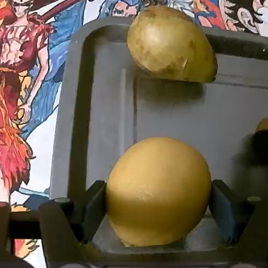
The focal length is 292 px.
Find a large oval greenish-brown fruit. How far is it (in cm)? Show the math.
Position in the image: (169, 44)
Endpoints: (126, 37), (212, 50)
Apparent size = sqrt((212 - 126)**2 + (50 - 37)**2) = 87 px
True size ~ 6.5 cm
Distance from the camera = focal length * true size / apparent size = 292 * 6.5 / 87 = 21.8 cm
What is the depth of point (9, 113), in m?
0.20
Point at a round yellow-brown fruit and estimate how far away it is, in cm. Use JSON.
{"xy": [158, 190], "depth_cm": 13.0}
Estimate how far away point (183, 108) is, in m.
0.23
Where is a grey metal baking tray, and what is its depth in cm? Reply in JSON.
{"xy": [73, 119], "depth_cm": 19.1}
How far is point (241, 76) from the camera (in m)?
0.26
